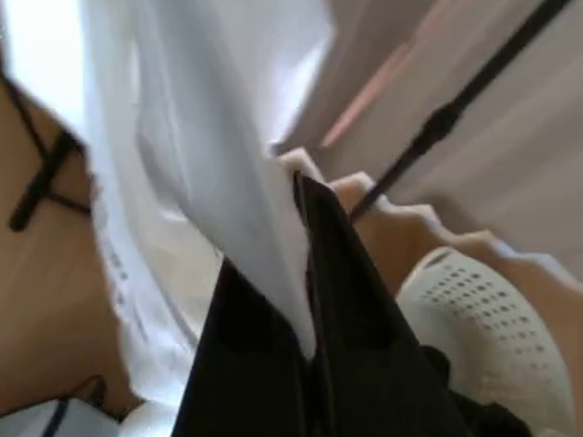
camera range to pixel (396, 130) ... 1.19 metres
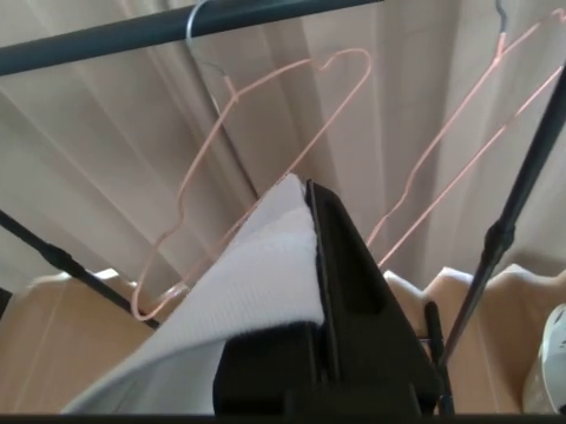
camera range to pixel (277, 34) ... 0.58 metres
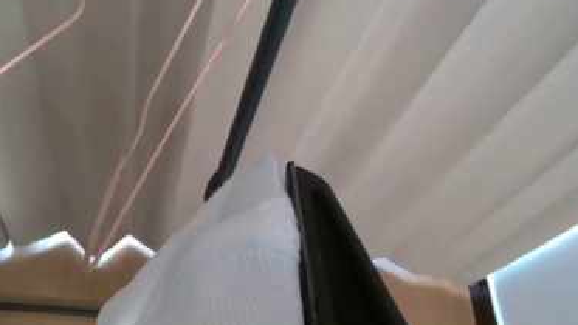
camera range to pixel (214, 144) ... 1.02 metres
